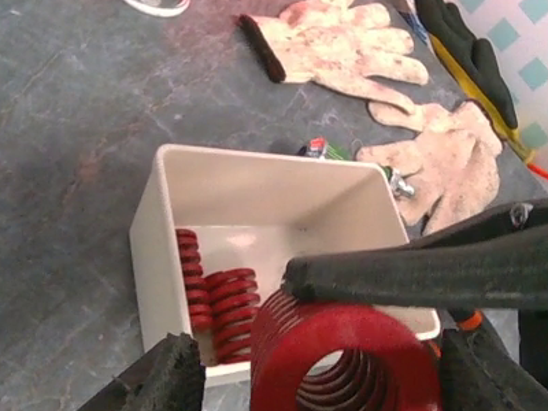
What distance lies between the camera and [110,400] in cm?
7.4

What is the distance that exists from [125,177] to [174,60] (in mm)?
115

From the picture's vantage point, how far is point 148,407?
0.08m

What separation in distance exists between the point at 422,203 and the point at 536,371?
0.34 m

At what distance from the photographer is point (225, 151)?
0.28 metres

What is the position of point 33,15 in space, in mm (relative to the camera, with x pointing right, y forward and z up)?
(-156, 359, 124)

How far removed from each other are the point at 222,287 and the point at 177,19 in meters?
0.23

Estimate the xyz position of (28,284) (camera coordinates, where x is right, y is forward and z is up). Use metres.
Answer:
(-0.120, 0.273, -0.038)

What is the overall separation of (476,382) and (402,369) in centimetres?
1.2

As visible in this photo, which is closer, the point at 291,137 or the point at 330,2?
the point at 291,137

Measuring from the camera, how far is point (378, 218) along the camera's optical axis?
0.32 metres

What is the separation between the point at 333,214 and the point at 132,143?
136mm

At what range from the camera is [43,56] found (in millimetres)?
346

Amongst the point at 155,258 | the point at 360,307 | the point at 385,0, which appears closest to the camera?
the point at 360,307

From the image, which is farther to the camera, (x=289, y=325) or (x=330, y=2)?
(x=330, y=2)

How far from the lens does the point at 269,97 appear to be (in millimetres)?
428

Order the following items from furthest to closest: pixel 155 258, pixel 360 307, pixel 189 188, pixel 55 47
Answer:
pixel 55 47
pixel 189 188
pixel 155 258
pixel 360 307

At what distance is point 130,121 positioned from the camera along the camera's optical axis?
353 mm

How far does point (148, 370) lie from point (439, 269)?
5.0 cm

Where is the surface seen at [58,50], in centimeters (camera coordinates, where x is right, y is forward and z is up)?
(-13.8, 35.4, 10.0)

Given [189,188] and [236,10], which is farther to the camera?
[236,10]

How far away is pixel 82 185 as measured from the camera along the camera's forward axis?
31.4 cm

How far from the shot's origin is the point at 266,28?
0.46m
